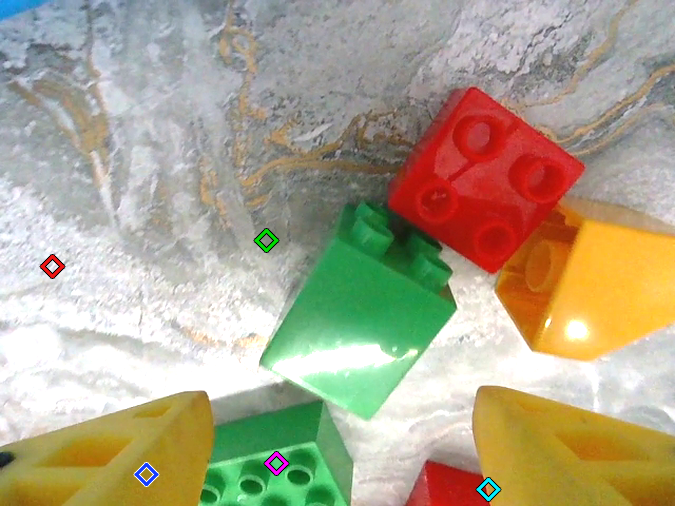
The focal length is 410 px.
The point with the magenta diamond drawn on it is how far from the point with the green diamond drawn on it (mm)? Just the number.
69
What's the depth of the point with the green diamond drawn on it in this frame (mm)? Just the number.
122
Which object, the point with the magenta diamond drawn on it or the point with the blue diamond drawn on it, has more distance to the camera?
point with the magenta diamond drawn on it
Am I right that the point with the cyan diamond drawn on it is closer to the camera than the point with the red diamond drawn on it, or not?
Yes
